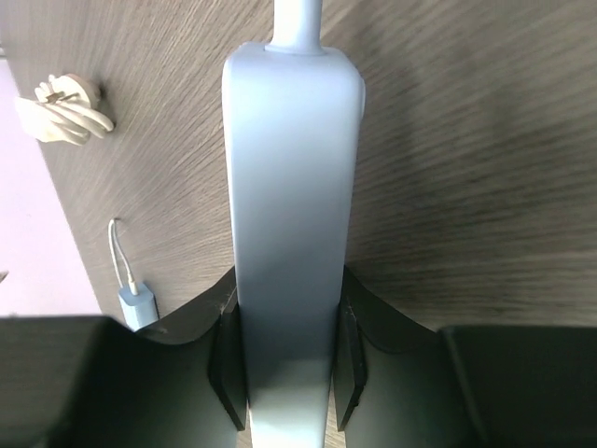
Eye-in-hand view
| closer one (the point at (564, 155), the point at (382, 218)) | The point at (564, 155) |
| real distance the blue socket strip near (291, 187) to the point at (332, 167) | 0.9 cm |
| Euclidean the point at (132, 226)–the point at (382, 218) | 30.9 cm |
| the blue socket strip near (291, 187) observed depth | 7.6 cm |
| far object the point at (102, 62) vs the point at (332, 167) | The point at (102, 62) |
